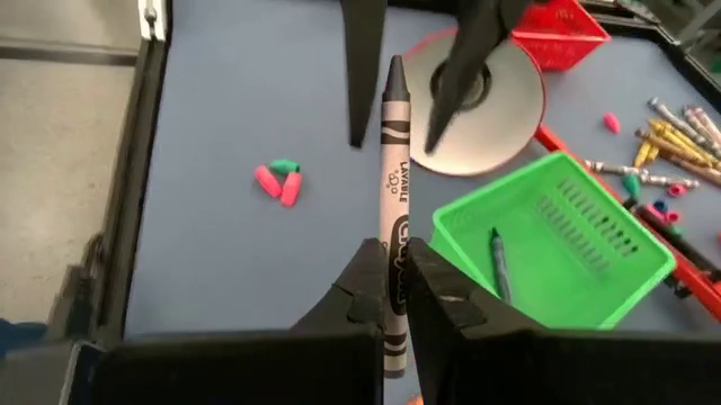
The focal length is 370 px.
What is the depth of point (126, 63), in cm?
143.8
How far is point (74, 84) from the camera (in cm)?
132.5
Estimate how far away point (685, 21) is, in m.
2.805
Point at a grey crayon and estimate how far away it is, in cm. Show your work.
Position in the image: (393, 169)
Endpoints: (391, 377), (397, 55)
Span in pixels = √((397 - 391)² + (377 - 55)²) = 322 px
Physical span ≈ 9.2 cm
Distance = focal length · physical span / span in pixels = 370 · 9.2 / 322 = 10.6 cm
